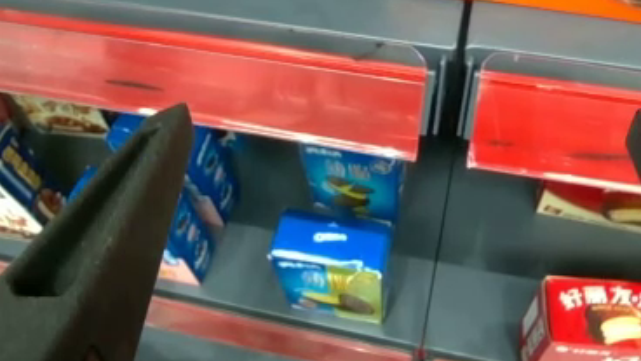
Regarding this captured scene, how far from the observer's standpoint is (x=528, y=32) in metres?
0.22

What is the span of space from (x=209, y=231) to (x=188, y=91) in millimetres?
372

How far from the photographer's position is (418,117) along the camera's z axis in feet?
0.76

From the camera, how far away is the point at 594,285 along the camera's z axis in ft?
1.50

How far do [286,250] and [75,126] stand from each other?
1.191 feet

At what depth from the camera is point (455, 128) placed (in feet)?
0.77

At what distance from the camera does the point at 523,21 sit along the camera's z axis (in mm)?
219

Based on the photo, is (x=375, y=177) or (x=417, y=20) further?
(x=375, y=177)

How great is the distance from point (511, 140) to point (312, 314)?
0.40 metres

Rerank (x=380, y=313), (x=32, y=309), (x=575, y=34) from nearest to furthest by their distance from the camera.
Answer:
(x=32, y=309) → (x=575, y=34) → (x=380, y=313)

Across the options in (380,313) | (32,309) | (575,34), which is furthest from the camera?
(380,313)

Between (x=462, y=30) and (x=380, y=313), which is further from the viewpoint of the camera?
(x=380, y=313)

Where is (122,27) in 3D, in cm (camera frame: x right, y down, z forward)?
(-8.4, -6.6, 24.7)

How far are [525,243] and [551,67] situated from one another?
16.35 inches

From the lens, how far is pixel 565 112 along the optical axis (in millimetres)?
209

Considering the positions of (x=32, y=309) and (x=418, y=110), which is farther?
(x=418, y=110)

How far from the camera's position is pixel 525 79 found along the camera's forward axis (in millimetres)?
208

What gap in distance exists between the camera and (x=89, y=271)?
8.3cm

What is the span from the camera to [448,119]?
0.777ft

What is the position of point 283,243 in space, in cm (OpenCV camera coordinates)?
(-3.1, 5.2, 49.3)

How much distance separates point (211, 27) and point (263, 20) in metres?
0.02

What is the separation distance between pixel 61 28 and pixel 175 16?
0.05 meters

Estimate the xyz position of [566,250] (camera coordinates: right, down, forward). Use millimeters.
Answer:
(257, 73, 581)
